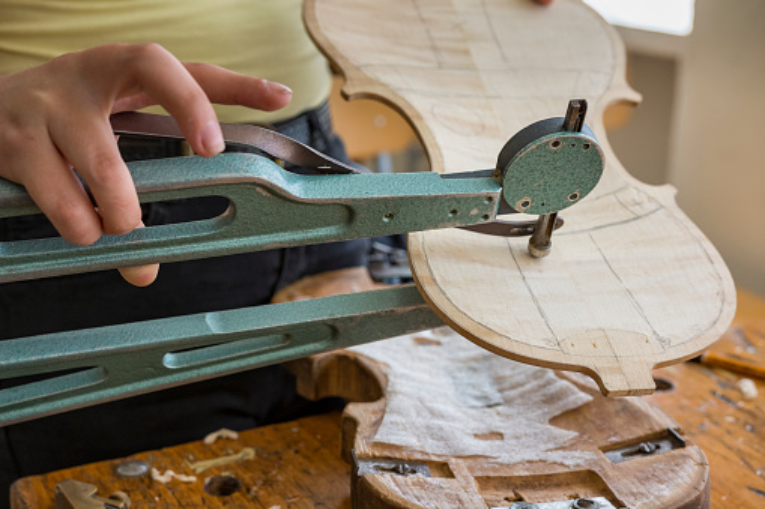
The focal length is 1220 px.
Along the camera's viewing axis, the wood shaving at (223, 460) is 29 inches out.
